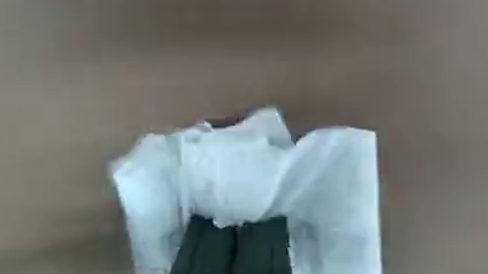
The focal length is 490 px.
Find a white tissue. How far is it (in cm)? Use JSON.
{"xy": [336, 206], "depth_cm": 16.3}
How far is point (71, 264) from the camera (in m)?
0.174
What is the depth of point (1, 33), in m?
0.144
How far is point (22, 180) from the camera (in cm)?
16.2
